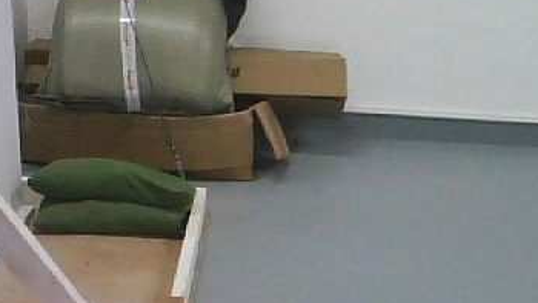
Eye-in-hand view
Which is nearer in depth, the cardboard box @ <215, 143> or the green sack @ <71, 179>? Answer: The green sack
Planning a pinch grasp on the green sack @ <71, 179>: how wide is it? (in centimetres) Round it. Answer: 11 centimetres
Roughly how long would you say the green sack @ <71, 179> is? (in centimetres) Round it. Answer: 45 centimetres
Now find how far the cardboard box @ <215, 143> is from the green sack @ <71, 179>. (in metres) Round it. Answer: 0.58 metres
